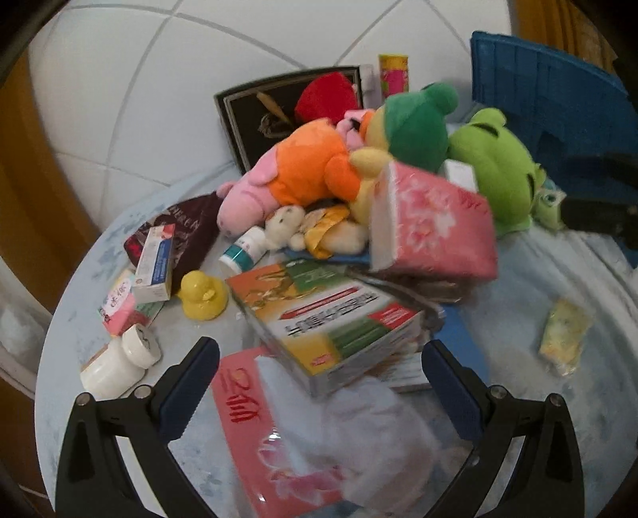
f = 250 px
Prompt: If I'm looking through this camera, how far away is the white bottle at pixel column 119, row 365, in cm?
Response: 16.7 centimeters.

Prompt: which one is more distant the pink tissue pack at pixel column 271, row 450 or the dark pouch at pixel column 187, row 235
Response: The dark pouch.

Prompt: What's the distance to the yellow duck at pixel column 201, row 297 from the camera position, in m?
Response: 0.214 meters.

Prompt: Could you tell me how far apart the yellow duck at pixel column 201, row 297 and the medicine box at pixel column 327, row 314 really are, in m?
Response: 0.135 meters.

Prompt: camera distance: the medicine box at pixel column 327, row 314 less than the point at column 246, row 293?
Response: Yes.

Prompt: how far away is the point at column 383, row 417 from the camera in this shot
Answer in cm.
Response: 10.7 centimeters.

